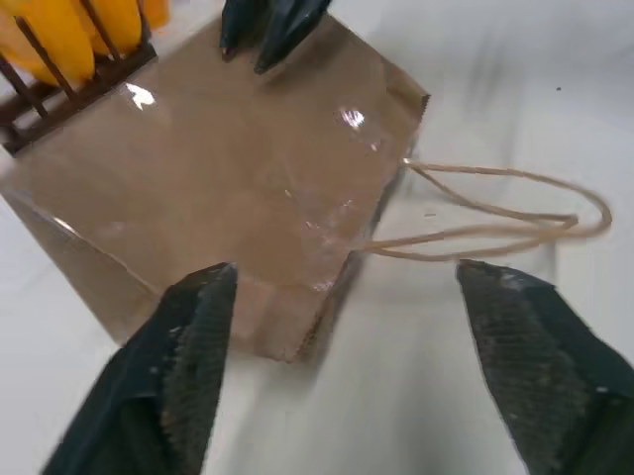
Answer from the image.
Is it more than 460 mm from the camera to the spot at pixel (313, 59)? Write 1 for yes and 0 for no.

0

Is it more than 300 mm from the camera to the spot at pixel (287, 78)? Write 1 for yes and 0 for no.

0

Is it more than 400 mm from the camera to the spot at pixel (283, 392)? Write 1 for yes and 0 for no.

0

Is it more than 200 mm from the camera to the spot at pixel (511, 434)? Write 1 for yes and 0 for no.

0

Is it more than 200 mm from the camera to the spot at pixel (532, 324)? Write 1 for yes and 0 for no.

0

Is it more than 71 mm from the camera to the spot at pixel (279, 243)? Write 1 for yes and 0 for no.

1

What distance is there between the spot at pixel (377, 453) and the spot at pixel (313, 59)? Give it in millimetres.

183 mm

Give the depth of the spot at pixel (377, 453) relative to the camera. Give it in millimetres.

142 mm

